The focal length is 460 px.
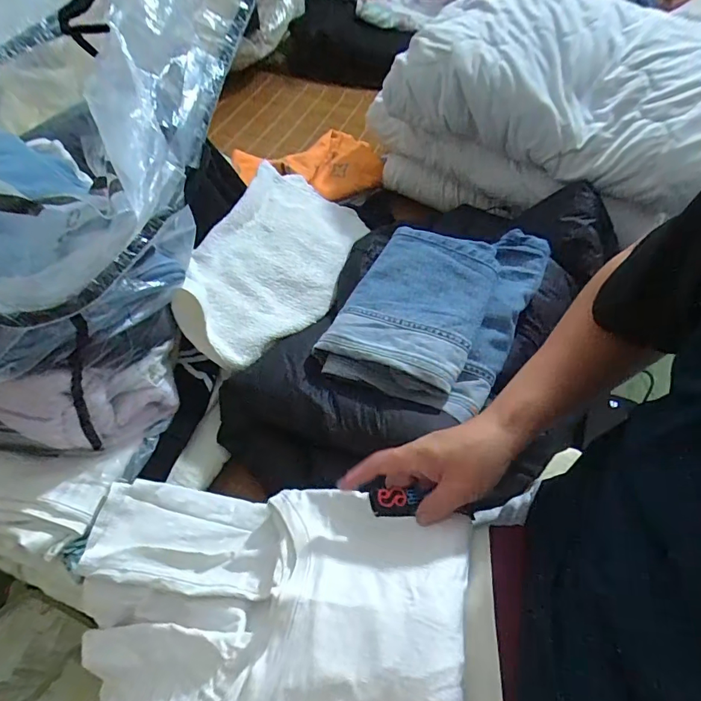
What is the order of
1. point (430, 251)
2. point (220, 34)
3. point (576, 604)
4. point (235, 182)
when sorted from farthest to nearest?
point (235, 182), point (430, 251), point (220, 34), point (576, 604)

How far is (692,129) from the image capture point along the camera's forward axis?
57.2cm

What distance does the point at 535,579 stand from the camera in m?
0.358

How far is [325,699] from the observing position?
0.318m

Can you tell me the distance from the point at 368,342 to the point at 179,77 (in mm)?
296

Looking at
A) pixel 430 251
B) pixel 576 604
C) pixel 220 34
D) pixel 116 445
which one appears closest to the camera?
pixel 576 604

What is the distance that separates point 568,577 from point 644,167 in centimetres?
52.0

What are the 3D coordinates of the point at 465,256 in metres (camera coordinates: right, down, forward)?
(0.138, -0.113, 0.554)

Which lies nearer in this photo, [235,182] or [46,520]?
[46,520]

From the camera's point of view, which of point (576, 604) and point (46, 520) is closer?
point (576, 604)

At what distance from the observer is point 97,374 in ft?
1.496

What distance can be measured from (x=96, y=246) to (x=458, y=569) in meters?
0.332

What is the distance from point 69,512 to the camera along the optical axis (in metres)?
0.450

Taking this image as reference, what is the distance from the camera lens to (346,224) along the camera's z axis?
71.3 centimetres

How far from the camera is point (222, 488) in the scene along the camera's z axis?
54.9 centimetres

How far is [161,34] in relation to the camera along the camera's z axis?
33.0 cm

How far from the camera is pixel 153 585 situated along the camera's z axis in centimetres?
43.9

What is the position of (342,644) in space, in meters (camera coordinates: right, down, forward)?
(-0.005, 0.212, 0.332)

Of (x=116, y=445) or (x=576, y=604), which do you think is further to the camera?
(x=116, y=445)

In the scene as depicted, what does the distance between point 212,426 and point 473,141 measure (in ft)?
1.794

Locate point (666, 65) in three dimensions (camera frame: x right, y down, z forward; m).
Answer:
(0.439, -0.395, 0.638)

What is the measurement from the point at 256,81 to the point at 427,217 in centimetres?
65.9

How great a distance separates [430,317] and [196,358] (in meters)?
0.288
